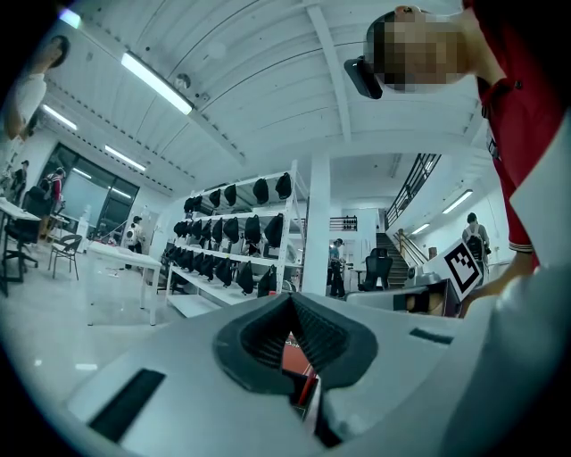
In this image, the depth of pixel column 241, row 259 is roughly 4 feet.
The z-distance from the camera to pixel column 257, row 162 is 9 feet.
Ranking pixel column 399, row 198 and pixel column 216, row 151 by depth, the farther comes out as pixel column 399, row 198.
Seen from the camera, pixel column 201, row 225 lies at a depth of 5 feet.
